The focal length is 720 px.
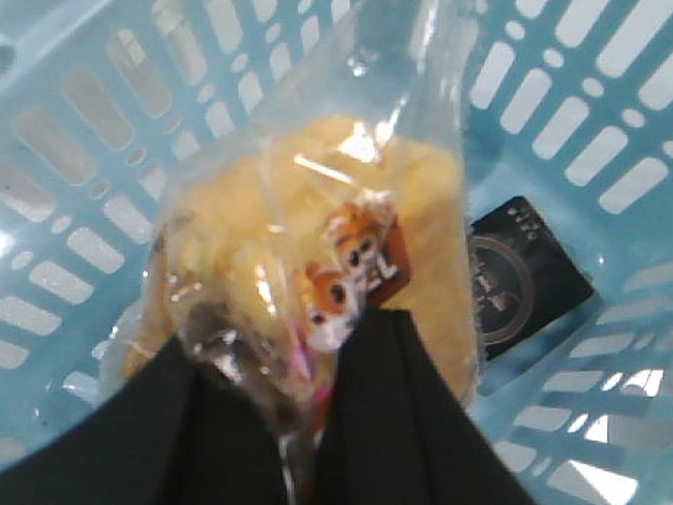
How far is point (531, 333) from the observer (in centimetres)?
31.7

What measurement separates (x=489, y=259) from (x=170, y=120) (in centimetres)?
15.1

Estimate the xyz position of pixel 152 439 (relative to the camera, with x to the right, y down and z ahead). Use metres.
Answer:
(-0.020, 0.020, 0.079)

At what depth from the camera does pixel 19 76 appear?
20.2 cm

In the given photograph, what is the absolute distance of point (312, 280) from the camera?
10.4 centimetres

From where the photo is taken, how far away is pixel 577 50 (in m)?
0.28

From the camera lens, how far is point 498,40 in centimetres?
30.3

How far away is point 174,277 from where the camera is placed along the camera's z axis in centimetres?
10.3

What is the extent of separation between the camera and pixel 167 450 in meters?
0.08

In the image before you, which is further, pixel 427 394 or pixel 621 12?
pixel 621 12

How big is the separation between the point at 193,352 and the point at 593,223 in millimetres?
287

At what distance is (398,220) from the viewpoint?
129 mm

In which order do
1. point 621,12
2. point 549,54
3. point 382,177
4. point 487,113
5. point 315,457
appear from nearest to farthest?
point 315,457 → point 382,177 → point 621,12 → point 549,54 → point 487,113

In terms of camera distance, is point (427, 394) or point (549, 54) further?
point (549, 54)

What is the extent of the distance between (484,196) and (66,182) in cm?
20.0

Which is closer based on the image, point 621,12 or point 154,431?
point 154,431

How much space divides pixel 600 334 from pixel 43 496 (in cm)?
27.8

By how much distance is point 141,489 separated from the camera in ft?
0.23

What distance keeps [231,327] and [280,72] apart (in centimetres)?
23.7

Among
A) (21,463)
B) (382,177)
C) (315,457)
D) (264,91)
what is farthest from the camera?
(264,91)

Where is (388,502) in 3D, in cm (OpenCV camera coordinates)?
(0.5, 2.5, 7.5)

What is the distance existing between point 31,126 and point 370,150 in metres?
0.14

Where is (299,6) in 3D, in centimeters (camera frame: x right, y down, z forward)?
(-1.5, -10.2, 29.2)
